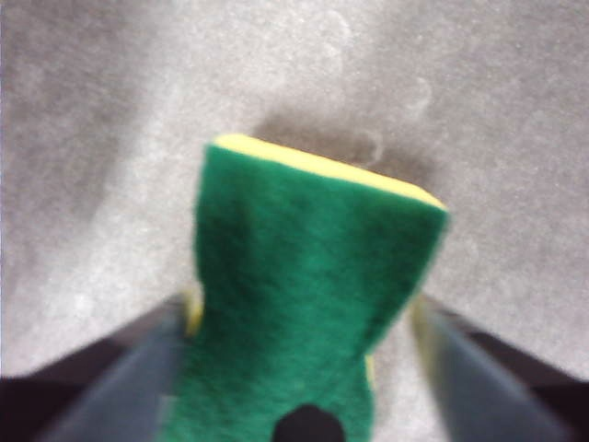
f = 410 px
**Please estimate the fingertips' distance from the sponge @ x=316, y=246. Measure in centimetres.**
3.3 centimetres

